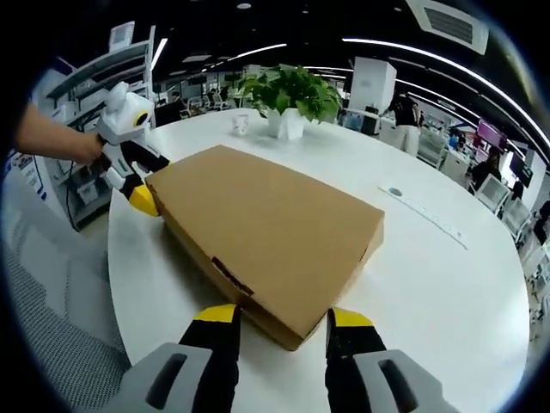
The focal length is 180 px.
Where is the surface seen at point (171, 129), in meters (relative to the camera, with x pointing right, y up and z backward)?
(-0.720, 0.600, -0.906)

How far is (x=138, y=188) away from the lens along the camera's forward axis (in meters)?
0.158

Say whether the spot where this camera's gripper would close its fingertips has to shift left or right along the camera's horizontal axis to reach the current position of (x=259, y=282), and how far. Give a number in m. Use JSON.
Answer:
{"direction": "left", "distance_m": 0.025}

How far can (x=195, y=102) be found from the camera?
15.048 feet

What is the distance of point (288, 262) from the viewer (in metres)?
0.116

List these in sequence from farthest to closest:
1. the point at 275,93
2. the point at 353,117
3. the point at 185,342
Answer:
the point at 353,117, the point at 275,93, the point at 185,342

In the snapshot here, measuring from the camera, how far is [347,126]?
11.425ft

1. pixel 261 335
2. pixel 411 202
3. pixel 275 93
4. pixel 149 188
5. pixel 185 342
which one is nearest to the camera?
pixel 185 342

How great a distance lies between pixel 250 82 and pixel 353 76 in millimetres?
5531

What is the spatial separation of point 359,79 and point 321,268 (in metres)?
5.978

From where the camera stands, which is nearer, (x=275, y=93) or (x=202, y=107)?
(x=275, y=93)

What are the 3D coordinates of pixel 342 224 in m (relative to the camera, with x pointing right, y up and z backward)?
(0.050, -0.002, -0.145)

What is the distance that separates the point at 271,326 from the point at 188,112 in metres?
5.918

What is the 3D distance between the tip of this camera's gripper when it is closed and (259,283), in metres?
0.039

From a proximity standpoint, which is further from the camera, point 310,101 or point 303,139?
point 303,139

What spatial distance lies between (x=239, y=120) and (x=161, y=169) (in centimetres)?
52.6

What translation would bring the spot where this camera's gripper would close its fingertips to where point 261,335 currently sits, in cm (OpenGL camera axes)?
(-3.3, -6.0, -3.2)

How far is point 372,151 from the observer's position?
2.168 ft

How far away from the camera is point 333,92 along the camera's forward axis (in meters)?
0.517

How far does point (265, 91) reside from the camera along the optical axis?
0.504 m

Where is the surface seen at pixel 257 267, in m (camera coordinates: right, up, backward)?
(-0.016, -0.029, -0.113)

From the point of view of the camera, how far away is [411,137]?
2054mm

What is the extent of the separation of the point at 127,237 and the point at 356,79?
606.3 centimetres

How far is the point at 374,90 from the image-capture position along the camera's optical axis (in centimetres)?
366.6

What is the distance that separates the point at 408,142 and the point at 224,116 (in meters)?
2.633

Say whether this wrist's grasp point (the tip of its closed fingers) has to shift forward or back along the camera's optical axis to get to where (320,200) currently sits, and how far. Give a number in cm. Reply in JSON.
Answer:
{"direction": "forward", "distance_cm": 4.3}

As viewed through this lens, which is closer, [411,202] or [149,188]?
[149,188]
